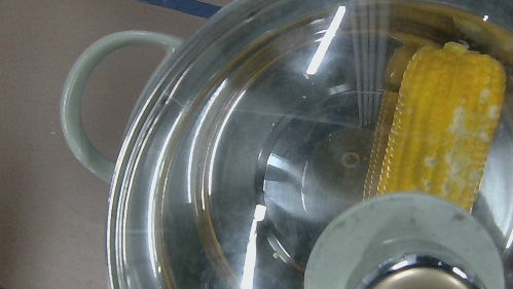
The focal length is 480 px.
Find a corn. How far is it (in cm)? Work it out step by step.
Location: (450, 100)
Edges: (394, 114), (491, 142)
Apparent size = √((491 - 394)² + (142 - 114)²) = 101 px
Actual size ≈ 4.9 cm
Depth = focal length × actual size / apparent size = 480 × 4.9 / 101 = 23.3 cm
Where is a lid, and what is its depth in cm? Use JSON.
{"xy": [245, 155], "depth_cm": 27.7}
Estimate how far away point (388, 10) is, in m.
0.205
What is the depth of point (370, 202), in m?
0.165
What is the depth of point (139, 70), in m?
0.327
